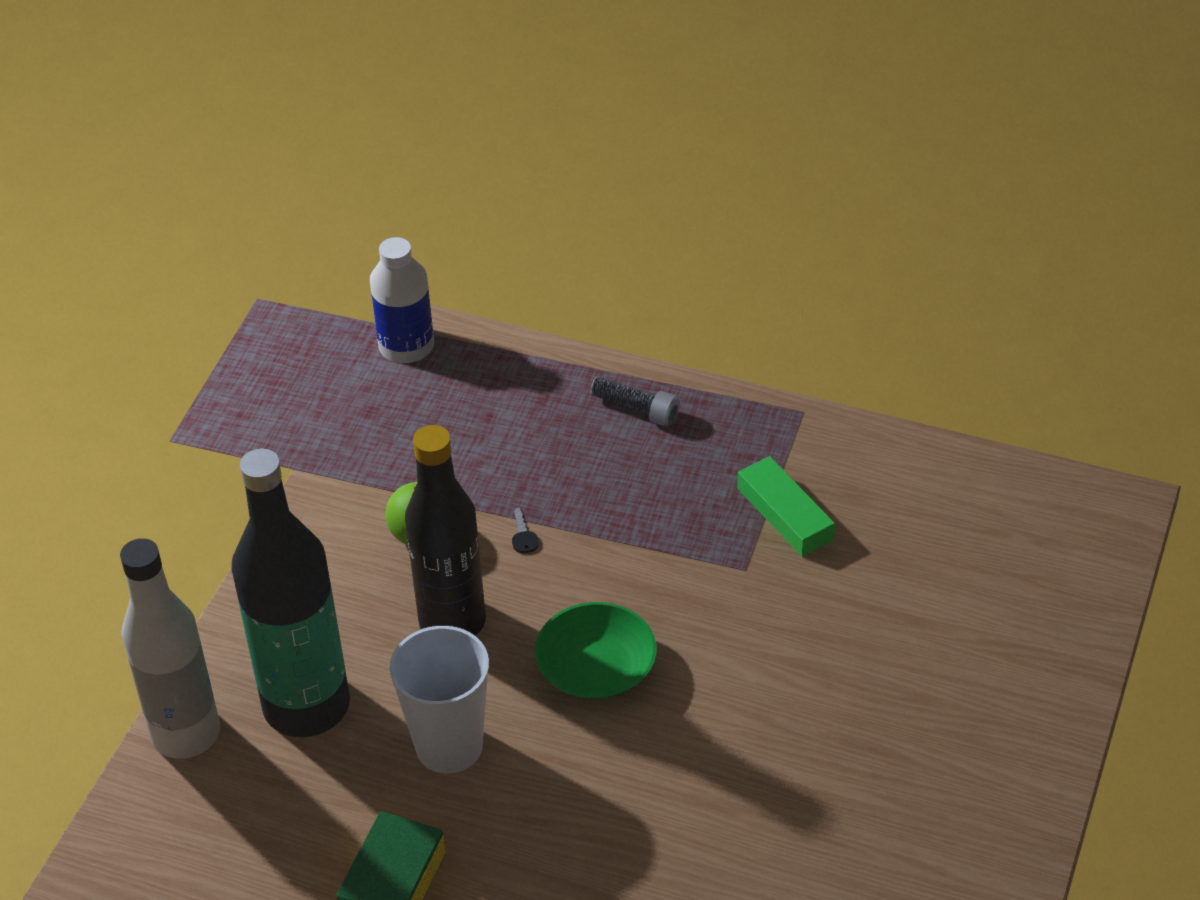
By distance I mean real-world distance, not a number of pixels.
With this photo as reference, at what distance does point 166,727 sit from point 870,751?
58.9 cm

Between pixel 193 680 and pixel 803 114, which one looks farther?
pixel 803 114

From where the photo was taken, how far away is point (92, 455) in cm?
353.6

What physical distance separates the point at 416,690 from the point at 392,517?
0.686 ft

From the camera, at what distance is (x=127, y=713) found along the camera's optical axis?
10.492 ft

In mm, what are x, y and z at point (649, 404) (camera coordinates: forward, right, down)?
(2224, 47, -43)

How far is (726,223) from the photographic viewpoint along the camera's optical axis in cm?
386.2

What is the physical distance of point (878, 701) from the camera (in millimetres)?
2002

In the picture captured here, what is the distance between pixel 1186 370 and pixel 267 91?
1665mm

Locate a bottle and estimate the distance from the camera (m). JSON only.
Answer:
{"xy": [401, 304], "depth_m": 2.246}

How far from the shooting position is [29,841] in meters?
3.058

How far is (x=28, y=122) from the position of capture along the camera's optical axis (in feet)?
13.442

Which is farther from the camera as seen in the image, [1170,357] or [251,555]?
[1170,357]

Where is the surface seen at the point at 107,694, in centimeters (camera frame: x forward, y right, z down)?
(322.1, -67.8, 33.6)

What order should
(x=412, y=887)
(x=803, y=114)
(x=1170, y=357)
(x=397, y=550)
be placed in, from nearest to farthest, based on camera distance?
(x=412, y=887) < (x=397, y=550) < (x=1170, y=357) < (x=803, y=114)

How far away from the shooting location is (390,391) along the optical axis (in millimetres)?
2276

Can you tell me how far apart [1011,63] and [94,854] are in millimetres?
2693

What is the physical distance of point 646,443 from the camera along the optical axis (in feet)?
7.278

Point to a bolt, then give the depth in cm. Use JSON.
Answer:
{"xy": [638, 400], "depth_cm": 222.8}
